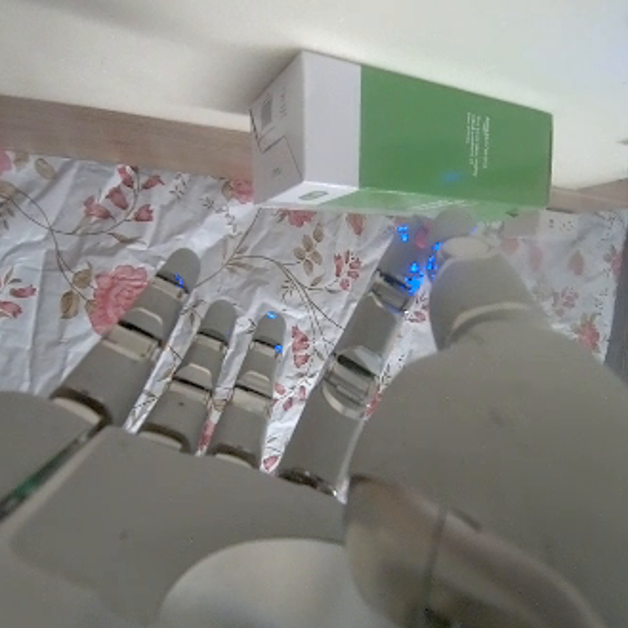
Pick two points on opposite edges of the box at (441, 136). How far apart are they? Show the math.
Physical size ≈ 21.0 cm
Edges: (251, 128), (553, 141)
Size in the image = √((553 - 251)² + (141 - 128)²) = 302 px
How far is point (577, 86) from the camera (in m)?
0.256
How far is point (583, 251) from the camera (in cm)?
95.5
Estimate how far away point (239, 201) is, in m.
0.574
